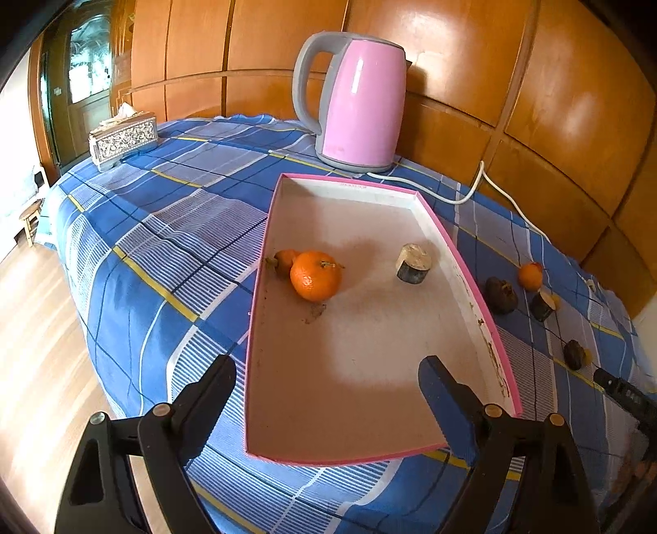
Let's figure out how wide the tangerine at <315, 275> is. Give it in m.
0.04

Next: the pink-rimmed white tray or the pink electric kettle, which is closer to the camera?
pink-rimmed white tray

